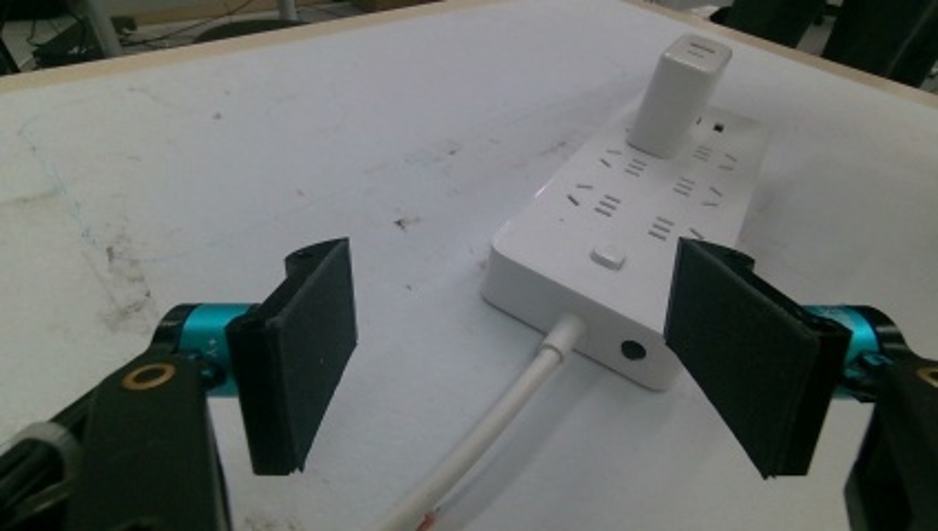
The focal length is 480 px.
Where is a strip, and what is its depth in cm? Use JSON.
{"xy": [631, 222], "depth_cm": 21.1}
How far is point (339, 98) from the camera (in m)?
0.332
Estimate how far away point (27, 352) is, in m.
0.169
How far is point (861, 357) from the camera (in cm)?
7.3
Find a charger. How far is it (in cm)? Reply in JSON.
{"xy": [682, 94], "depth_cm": 23.3}
